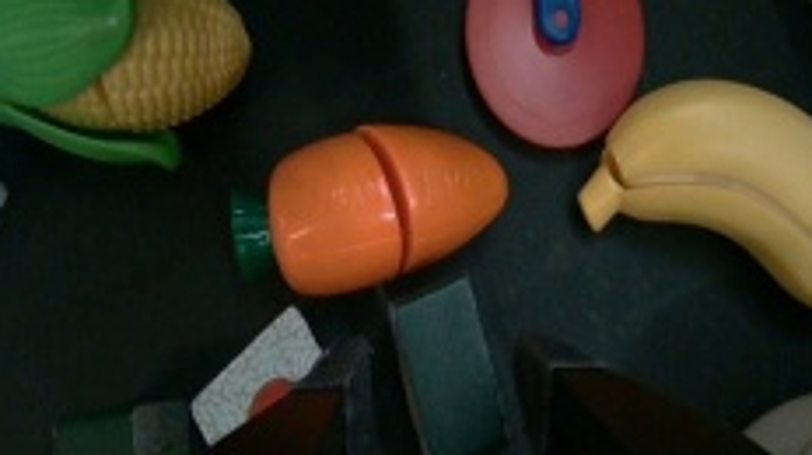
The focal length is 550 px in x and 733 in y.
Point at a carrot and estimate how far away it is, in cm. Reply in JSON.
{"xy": [379, 204], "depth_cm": 15.3}
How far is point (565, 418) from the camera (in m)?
0.12
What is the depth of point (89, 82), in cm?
15.4
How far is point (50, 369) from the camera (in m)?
0.18
